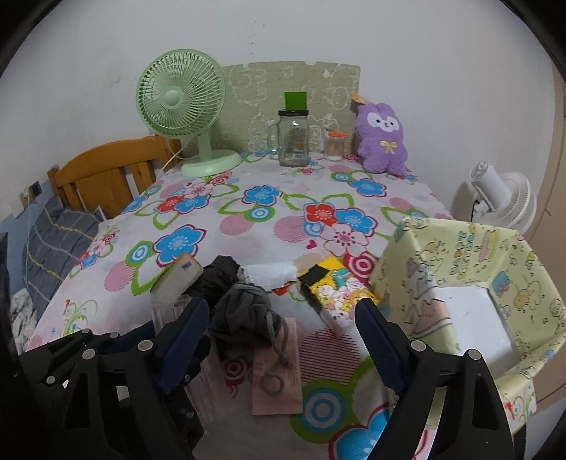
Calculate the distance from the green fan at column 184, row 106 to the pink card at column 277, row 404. 496 mm
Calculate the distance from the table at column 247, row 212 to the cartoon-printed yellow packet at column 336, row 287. 207 mm
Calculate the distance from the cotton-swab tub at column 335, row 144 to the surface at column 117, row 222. 546 mm
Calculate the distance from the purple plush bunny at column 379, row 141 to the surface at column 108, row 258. 615 mm
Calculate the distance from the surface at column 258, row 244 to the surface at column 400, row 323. 203 mm
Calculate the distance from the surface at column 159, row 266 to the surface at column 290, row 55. 598 mm
